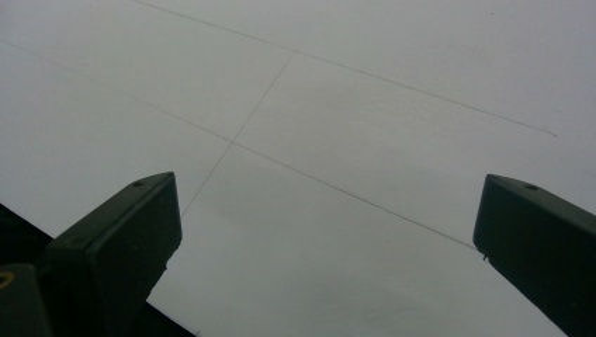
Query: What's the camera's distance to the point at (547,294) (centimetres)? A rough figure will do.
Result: It's about 7 centimetres away.
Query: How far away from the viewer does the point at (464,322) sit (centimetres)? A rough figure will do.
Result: It's about 16 centimetres away.
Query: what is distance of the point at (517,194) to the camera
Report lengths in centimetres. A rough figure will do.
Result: I'd estimate 8 centimetres.
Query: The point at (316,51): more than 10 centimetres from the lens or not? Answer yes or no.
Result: yes
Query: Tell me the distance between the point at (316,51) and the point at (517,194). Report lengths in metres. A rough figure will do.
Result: Approximately 0.20 metres.
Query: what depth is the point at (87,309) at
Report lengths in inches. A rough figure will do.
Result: Somewhere near 2 inches.
